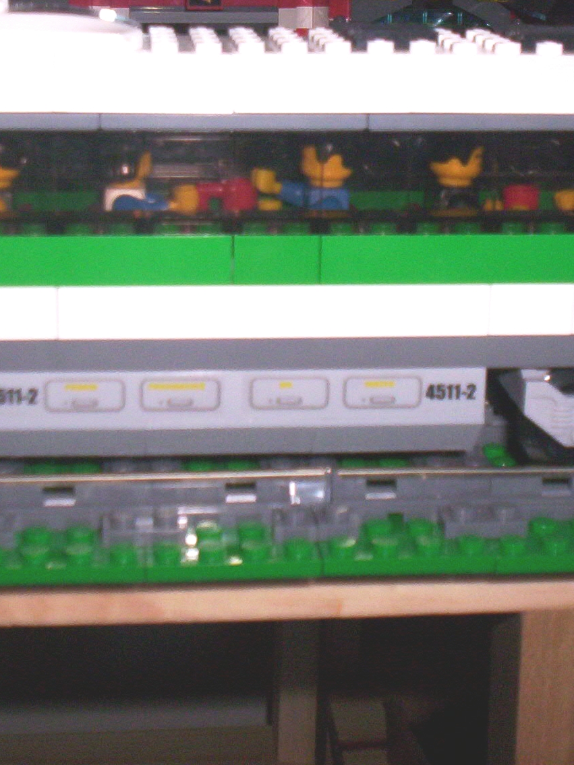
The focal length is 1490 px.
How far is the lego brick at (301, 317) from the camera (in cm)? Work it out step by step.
Edge pixels: (57, 311), (488, 311)
Physical size: about 8.1 cm
Size in pixels = 488 - 57 = 431 px
Distance from the camera = focal length * physical size / size in pixels = 1490 * 8.1 / 431 = 28.0 cm
